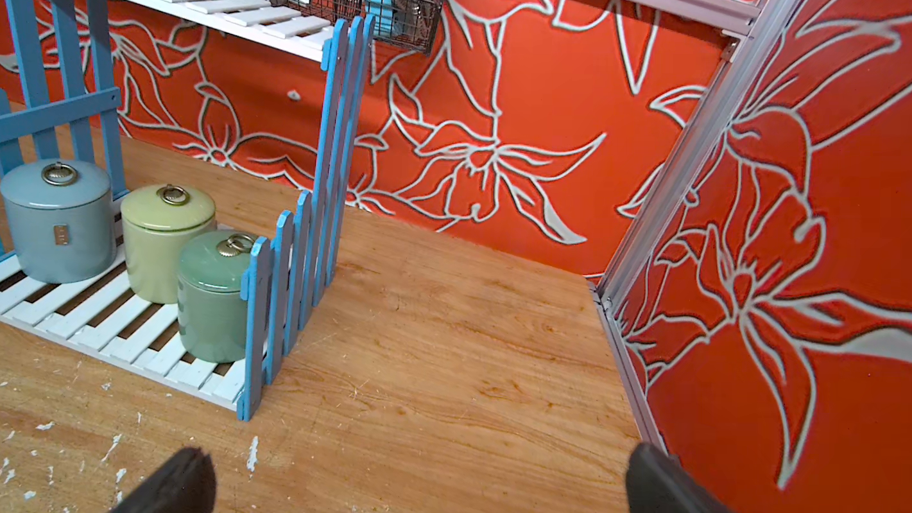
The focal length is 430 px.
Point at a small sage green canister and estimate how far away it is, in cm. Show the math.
Location: (212, 296)
Opposite edges: (206, 361), (218, 230)
Span in the image = sqrt((218 - 206)^2 + (361 - 230)^2) = 132 px
True span: about 10.9 cm
Depth = focal length * true span / span in the image = 430 * 10.9 / 132 = 35.5 cm
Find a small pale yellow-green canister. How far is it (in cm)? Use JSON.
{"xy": [165, 241], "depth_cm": 38.9}
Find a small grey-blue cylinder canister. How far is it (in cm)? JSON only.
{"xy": [60, 221], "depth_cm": 37.8}
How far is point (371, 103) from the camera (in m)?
0.663
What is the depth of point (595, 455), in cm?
43.4
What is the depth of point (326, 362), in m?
0.442
